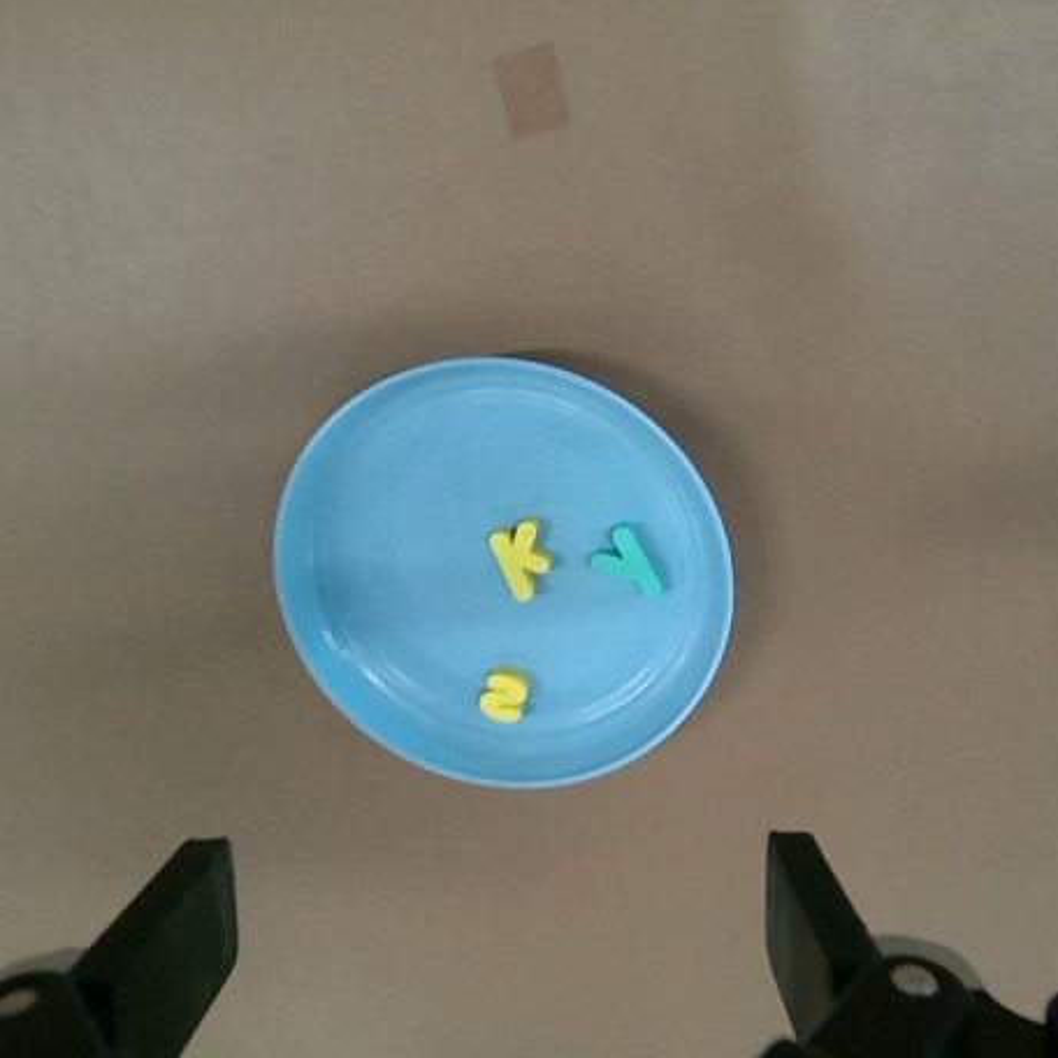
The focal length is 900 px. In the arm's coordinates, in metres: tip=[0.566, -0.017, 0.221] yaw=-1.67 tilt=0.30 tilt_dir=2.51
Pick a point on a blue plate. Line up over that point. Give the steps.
Blue plate: at (465, 448)
Going straight down, the gripper lands at: (619, 476)
Error right in the picture ≈ -0.065 m
Error up in the picture ≈ 0.011 m
Picture right, in the arm's axes = (cos(yaw), sin(yaw)) = (cos(-1.67), sin(-1.67)) = (-0.099, -0.995)
Picture up, in the arm's axes = (-sin(yaw), cos(yaw)) = (0.995, -0.099)
Move = error right · picture right + error up · picture up = -0.065 · (-0.099, -0.995) + 0.011 · (0.995, -0.099) = (0.017, 0.064) m
New position = tip + move = (0.566, -0.017) + (0.017, 0.064) = (0.583, 0.047) m
Length of the move = √(0.017² + 0.064²) = 0.066 m
Lined up already (within 0.02 m)? 0.066 ≥ 0.02, so no
